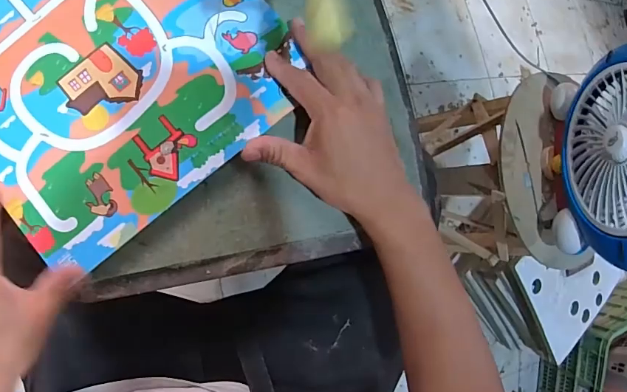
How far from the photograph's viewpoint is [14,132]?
0.33 metres

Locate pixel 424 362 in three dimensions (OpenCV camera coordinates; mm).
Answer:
(102, 137, 368)

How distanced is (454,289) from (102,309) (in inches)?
13.96

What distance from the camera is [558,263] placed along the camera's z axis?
21.01 inches

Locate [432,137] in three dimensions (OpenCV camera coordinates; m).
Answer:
(0.228, -0.111, 0.836)

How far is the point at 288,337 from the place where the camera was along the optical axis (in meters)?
0.45

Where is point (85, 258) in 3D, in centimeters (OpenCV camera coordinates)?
(-18.7, 5.1, 34.0)

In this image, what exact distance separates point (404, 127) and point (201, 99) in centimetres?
19.3

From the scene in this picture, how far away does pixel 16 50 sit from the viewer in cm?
33.0

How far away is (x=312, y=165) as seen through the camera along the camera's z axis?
37.2cm

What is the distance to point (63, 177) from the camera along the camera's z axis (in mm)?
341

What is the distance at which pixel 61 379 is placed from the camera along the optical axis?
1.351ft

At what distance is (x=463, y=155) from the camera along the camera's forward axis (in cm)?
116.6

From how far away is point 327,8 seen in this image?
269 mm

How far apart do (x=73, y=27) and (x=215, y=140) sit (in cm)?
16.7
